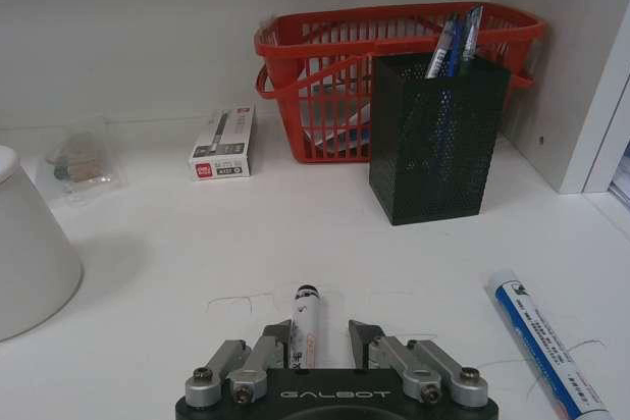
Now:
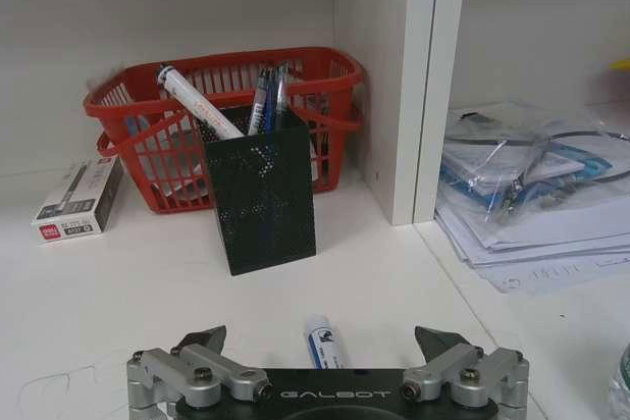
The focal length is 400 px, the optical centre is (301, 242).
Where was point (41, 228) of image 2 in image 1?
[197, 166]
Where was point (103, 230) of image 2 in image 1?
[250, 174]
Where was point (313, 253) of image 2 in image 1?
[476, 212]
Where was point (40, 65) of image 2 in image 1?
[194, 13]
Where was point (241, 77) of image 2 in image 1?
[387, 33]
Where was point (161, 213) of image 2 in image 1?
[306, 163]
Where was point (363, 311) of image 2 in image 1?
[544, 273]
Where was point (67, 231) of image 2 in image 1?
[219, 172]
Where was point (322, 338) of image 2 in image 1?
[517, 291]
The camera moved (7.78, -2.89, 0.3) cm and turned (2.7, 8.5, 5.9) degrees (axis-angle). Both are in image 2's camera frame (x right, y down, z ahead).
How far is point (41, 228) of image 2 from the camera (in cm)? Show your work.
In image 1: (197, 166)
Lens distortion: small
Corrected for the turn = (197, 166) rotated by (-2.7, -8.5, -5.9) degrees = (125, 197)
Disparity in x = 125 - 41 = 84 px
Pixels from centre = 125 - 301 = -176 px
Depth = (focal length * move right - pixels from centre * move ahead) / disparity = (400 * 7.78 - (-176) * 0.3) / 84 = (3112 - (-52.8)) / 84 = 3164.8 / 84 = 37.7 cm
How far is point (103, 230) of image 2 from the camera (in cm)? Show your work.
In image 1: (250, 174)
Lens distortion: small
Corrected for the turn = (250, 174) rotated by (-2.7, -8.5, -5.9) degrees = (183, 200)
Disparity in x = 183 - 103 = 80 px
Pixels from centre = 183 - 301 = -118 px
Depth = (focal length * move right - pixels from centre * move ahead) / disparity = (400 * 7.78 - (-118) * 0.3) / 80 = (3112 - (-35.4)) / 80 = 3147.4 / 80 = 39.3 cm
